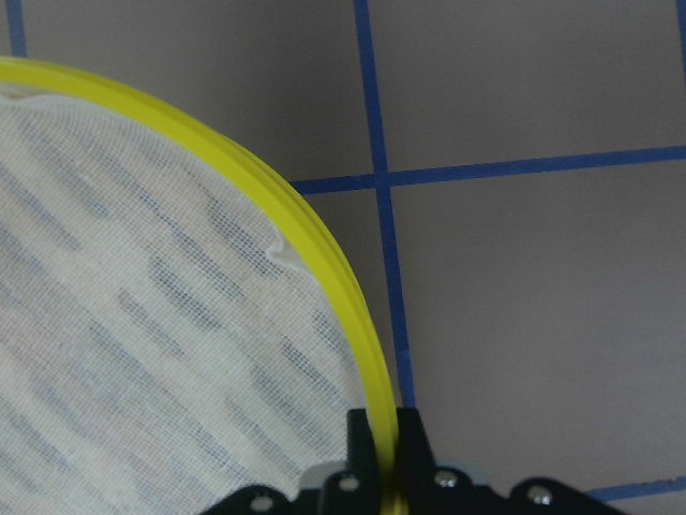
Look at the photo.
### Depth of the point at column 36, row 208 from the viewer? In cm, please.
Roughly 15.4 cm

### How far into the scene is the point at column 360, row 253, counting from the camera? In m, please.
Roughly 0.343 m

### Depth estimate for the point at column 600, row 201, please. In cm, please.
Roughly 35.3 cm

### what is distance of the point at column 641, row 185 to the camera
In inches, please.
Roughly 14.0 in

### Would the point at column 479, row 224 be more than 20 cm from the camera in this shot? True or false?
True

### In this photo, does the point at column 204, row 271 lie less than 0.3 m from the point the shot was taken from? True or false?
True

